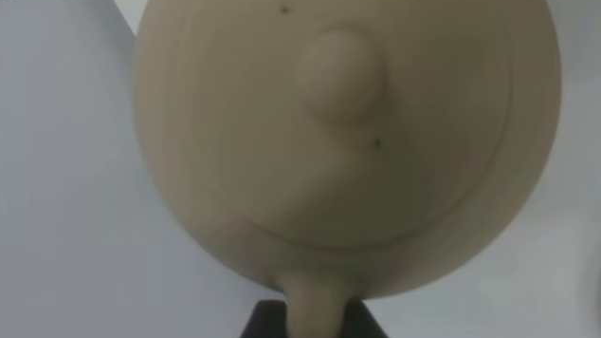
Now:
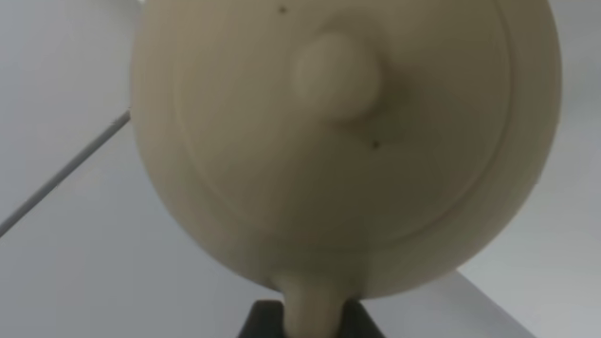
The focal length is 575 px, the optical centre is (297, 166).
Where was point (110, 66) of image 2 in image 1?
out of view
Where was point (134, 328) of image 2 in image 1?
out of view
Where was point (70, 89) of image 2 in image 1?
out of view
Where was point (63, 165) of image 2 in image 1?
out of view
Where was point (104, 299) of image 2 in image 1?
out of view
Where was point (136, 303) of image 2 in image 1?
out of view
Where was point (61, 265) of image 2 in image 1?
out of view
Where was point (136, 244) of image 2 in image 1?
out of view
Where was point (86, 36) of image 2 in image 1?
out of view
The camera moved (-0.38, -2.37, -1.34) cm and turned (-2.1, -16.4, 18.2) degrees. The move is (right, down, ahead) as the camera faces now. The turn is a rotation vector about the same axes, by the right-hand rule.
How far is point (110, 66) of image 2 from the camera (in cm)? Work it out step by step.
Match in image 1: out of view, so can't triangulate
Depth: about 32.0 cm
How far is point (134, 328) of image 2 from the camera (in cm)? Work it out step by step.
Match in image 1: out of view, so can't triangulate
Depth: about 30.5 cm
